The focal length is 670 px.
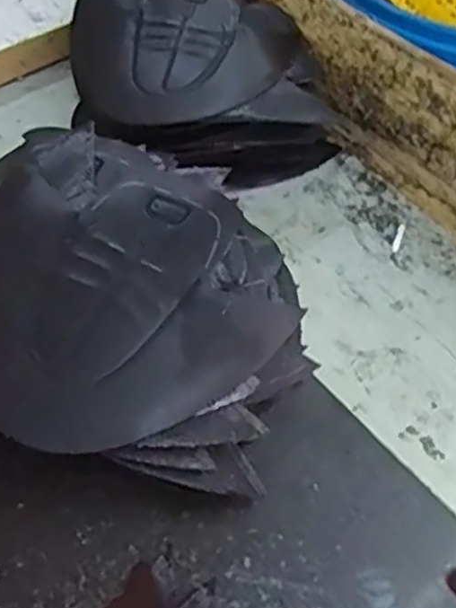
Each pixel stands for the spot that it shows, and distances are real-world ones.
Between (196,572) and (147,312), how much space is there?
14.1 centimetres

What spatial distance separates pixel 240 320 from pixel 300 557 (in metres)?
0.13

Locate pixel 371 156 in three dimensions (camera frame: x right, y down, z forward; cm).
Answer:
(13.3, -13.7, 62.2)

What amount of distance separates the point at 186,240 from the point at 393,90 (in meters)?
0.27

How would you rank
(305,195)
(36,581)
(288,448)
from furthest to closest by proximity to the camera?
(305,195) → (288,448) → (36,581)

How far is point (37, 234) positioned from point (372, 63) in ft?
1.09

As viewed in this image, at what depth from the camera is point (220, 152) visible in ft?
1.75

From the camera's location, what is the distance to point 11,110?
0.61m

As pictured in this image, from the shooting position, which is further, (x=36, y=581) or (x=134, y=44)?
(x=134, y=44)

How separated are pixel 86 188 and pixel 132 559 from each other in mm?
220

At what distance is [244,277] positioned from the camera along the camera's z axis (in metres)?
0.41

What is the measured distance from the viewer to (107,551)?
0.37 meters

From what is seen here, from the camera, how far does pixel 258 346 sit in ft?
1.31

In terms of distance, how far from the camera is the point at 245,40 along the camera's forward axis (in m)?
0.57

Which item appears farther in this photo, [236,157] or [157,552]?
[236,157]

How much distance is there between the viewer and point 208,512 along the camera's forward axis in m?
0.39

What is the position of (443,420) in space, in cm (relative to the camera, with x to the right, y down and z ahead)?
(14.5, 7.7, 47.5)

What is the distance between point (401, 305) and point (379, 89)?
0.19 metres

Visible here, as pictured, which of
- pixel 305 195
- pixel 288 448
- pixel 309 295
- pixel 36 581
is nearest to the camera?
pixel 36 581

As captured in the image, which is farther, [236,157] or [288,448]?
[236,157]

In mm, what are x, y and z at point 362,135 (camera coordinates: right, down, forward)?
(124, -157, 619)

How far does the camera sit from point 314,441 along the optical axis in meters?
0.42

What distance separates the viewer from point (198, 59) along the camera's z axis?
1.796ft
